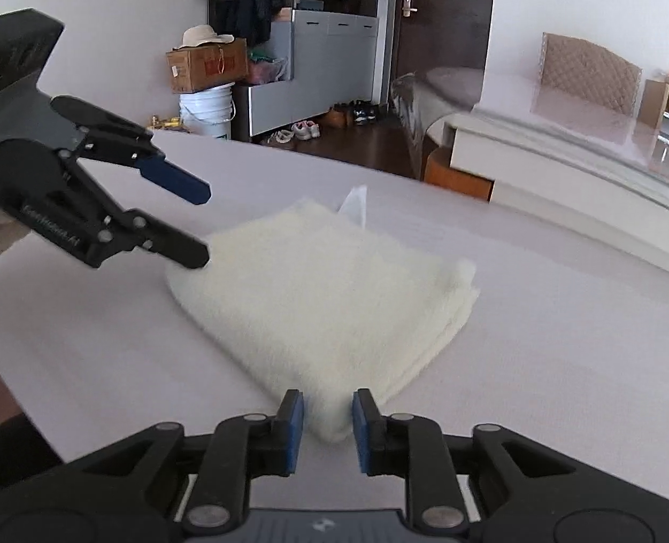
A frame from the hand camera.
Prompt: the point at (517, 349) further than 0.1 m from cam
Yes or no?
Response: yes

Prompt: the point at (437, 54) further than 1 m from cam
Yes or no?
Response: yes

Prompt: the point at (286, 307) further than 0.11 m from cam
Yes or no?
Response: yes

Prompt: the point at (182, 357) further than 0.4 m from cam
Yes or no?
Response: no

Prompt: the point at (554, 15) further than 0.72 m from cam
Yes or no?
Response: yes

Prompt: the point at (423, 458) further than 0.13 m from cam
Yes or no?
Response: no

